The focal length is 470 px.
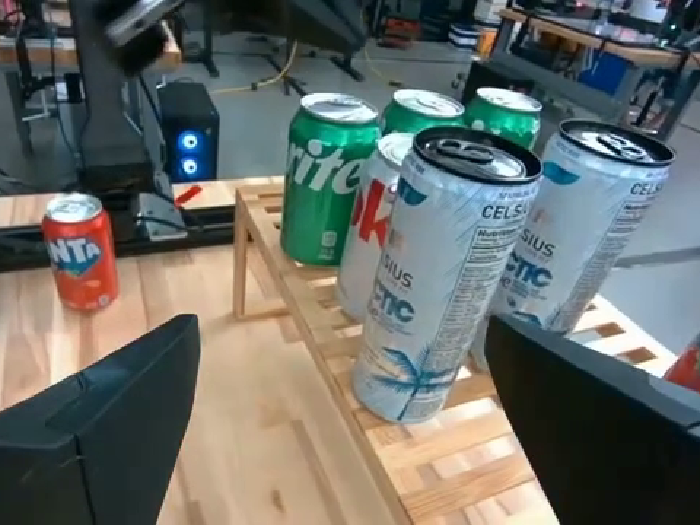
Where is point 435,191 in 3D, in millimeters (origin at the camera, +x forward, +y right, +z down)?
(191, 33, -28)

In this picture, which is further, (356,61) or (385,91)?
(356,61)

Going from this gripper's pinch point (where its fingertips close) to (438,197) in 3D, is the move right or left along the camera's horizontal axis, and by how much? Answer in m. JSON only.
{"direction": "right", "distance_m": 0.033}

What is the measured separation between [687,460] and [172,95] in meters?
2.230

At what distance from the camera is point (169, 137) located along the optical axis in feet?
6.167

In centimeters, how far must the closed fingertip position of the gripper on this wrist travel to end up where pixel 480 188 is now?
10.1

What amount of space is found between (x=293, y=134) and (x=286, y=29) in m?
0.096

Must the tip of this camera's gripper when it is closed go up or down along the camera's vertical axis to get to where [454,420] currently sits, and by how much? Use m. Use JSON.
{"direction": "down", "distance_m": 0.075}

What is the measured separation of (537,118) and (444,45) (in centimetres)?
565.6

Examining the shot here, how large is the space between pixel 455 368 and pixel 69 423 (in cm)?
21.7

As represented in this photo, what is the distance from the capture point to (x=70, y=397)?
64 mm

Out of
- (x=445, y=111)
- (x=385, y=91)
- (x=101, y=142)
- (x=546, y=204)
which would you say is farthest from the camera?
(x=385, y=91)

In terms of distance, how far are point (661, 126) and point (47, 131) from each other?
3.877m

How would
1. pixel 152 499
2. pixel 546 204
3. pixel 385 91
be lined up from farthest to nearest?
1. pixel 385 91
2. pixel 546 204
3. pixel 152 499

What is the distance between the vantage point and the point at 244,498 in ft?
1.267

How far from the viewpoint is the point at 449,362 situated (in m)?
0.243

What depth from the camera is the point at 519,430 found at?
9.7 cm

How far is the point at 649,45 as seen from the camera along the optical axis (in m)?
2.856

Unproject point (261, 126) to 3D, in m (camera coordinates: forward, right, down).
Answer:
(3.159, -0.600, -0.923)

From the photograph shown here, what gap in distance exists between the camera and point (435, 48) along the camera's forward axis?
5.315 m

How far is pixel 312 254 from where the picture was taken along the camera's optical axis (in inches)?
14.27

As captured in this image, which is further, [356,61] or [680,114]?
[356,61]

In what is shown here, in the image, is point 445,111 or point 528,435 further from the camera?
point 445,111

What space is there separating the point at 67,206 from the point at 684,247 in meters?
3.098

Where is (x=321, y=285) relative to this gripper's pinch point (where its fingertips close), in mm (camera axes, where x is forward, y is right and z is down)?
(252, -24, 0)

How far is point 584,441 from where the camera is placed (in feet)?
0.260

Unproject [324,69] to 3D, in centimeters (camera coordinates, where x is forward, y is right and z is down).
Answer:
(430.6, -24.0, -176.8)
